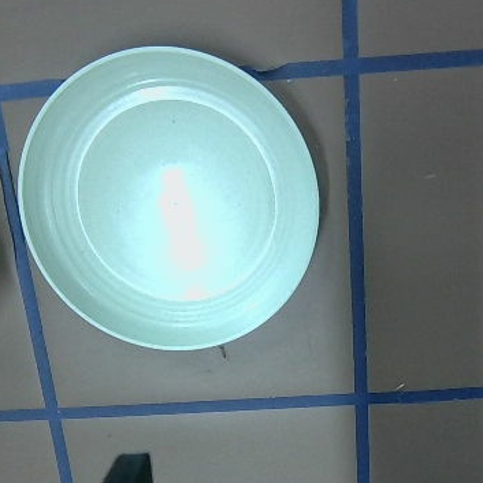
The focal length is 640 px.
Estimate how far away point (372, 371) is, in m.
0.478
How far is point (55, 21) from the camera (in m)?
0.407
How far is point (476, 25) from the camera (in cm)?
40.2
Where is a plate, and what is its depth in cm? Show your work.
Location: (170, 184)
Opposite edges: (168, 47), (168, 348)
Size in the image = 348 - 47 = 301 px
Real size ≈ 19.6 cm
Depth = focal length * real size / size in the image = 640 * 19.6 / 301 = 41.7 cm
